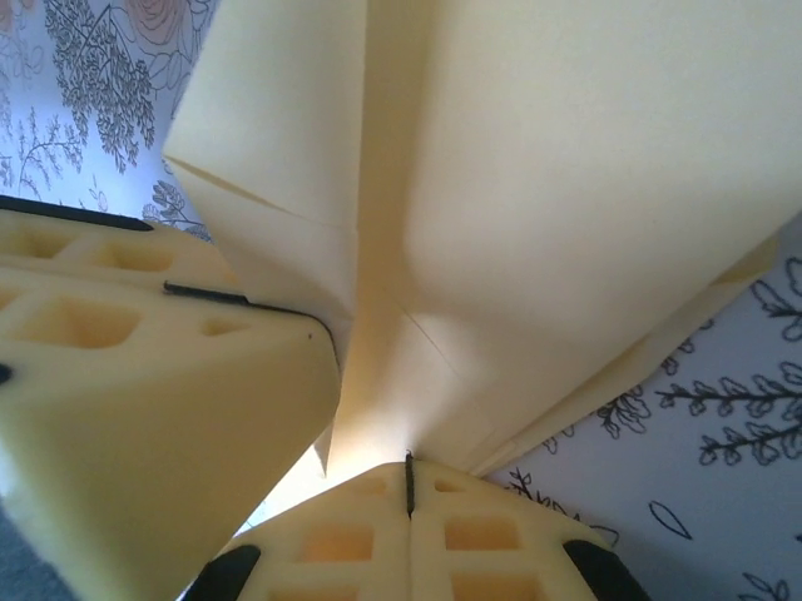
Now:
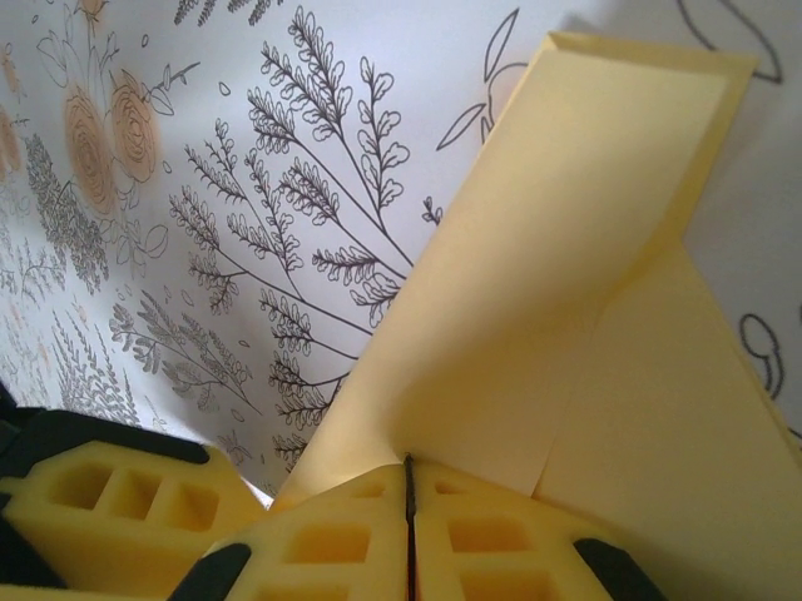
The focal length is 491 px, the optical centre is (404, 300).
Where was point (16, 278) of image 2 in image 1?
[14, 165]
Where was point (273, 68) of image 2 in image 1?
out of view
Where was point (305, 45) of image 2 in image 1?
out of view
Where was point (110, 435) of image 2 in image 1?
moved
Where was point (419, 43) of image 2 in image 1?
out of view
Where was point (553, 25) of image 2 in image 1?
out of view
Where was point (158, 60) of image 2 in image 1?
out of view
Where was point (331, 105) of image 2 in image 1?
out of view
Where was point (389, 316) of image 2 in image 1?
moved
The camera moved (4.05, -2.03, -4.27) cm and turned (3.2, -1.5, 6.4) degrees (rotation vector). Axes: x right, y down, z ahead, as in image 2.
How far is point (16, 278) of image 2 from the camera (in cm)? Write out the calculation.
Same point in image 1: (14, 165)
Lens distortion: small
Without the rotation = (14, 165) rotated by (-3.2, 1.5, -6.4) degrees = (28, 238)
Shift in y = 238 - 278 = -40 px
Pixels from centre = 238 - 300 = -62 px
Depth = (focal length × move down - pixels from centre × move ahead) / shift = (491 × (-2.03) - (-62) × (-4.27)) / (-40) = (-996.73 - 264.74) / (-40) = -1261.47 / (-40) = 31.5 cm
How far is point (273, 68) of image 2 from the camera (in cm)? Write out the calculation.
Same point in image 1: out of view, so can't triangulate
Depth ≈ 9.0 cm
